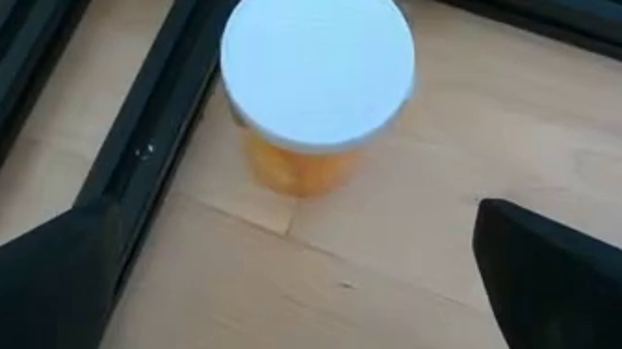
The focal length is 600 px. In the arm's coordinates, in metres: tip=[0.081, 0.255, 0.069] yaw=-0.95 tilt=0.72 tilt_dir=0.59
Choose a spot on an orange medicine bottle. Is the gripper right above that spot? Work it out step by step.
Orange medicine bottle: pixel (303, 153)
Spot straight below the gripper: (269, 289)
Error right in the image ≈ 0.005 m
Error up in the image ≈ 0.024 m
Image right, in the arm's axes = (cos(yaw), sin(yaw)) = (cos(-0.95), sin(-0.95)) = (0.582, -0.813)
Image up, in the arm's axes = (-sin(yaw), cos(yaw)) = (0.813, 0.582)
Move = error right × image right + error up × image up = 0.005 × (0.582, -0.813) + 0.024 × (0.813, 0.582) = (0.022, 0.010) m
Goal = tip + move = (0.081, 0.255) + (0.022, 0.010) = (0.103, 0.265) m
Length of the move = √(0.022² + 0.010²) = 0.024 m
Lined up (within 0.02 m)? 0.024 ≥ 0.02, so no
